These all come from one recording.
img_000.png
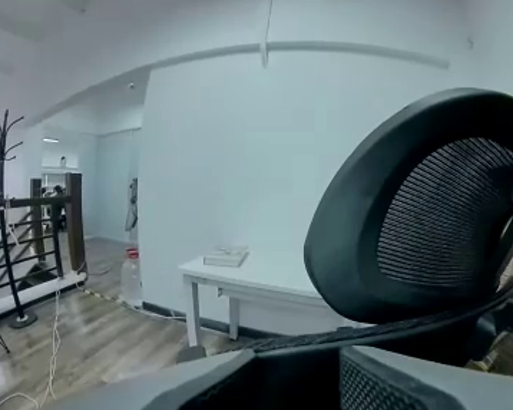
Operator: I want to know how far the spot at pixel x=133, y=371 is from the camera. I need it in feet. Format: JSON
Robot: {"result_ft": 3.6}
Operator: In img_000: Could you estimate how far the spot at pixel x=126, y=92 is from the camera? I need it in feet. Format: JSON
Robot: {"result_ft": 13.8}
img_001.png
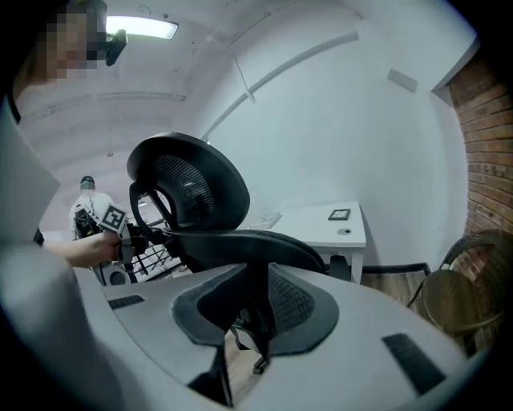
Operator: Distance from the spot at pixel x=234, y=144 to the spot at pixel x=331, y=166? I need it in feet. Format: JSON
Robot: {"result_ft": 3.9}
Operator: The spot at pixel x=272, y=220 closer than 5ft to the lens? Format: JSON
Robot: {"result": true}
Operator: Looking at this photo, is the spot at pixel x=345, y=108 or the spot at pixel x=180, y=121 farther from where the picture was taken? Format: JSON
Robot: {"result": "spot at pixel x=180, y=121"}
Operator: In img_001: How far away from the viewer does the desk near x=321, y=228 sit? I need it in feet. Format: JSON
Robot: {"result_ft": 2.0}
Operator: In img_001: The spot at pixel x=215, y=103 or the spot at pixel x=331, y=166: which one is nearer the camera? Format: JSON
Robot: {"result": "spot at pixel x=331, y=166"}
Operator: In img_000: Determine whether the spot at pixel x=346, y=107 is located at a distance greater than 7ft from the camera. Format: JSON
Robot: {"result": false}
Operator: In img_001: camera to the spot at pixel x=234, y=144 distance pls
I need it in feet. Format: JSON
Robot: {"result_ft": 4.8}
